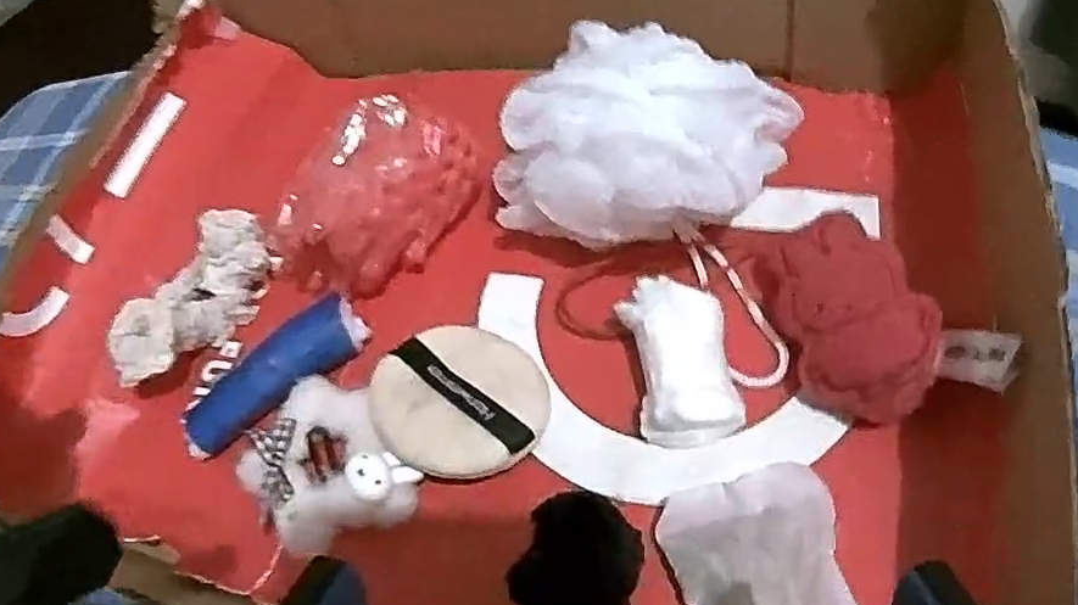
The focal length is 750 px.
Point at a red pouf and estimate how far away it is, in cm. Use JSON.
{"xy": [837, 296], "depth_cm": 21.5}
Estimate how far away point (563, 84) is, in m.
0.23
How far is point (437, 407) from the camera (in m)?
0.22
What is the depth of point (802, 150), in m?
0.29
